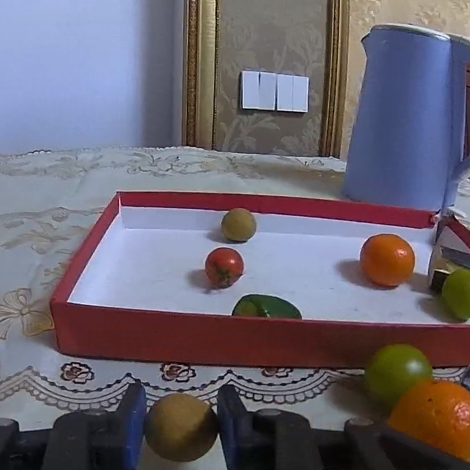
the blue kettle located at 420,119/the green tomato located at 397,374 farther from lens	The blue kettle
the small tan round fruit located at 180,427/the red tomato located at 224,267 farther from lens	The red tomato
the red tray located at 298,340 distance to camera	8in
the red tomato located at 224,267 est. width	1in
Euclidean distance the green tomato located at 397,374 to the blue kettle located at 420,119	14in
